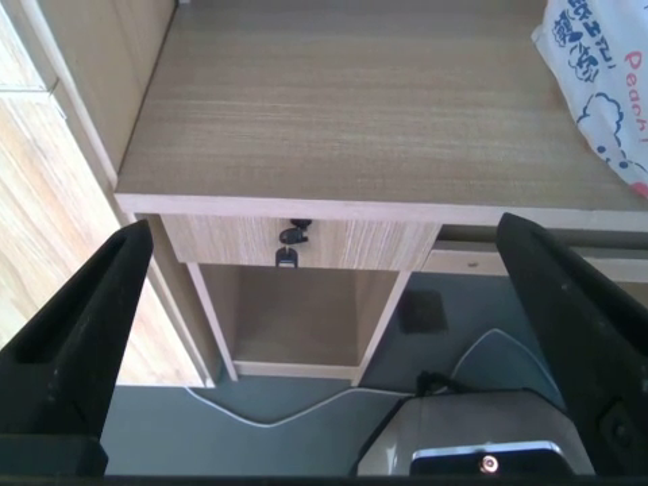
How much farther off is the spot at pixel (438, 354) than the spot at pixel (81, 408)?
1024 mm
camera to the spot at pixel (369, 149) distance pls
459 mm
Is it the spot at pixel (200, 365) or the spot at pixel (347, 299) that's farther from the camera?
The spot at pixel (347, 299)
Tell me how far into the scene the spot at pixel (396, 170) sits, measured from the camera.
446 mm
What is the Euclidean distance between the spot at pixel (81, 408) and the spot at pixel (396, 170)?
394 mm
Tell me how far into the scene the spot at pixel (263, 336) sits, measured from the camera.
985 mm
Can you estimate how far the spot at pixel (347, 299) is from the spot at pixel (263, 336)?
215 mm
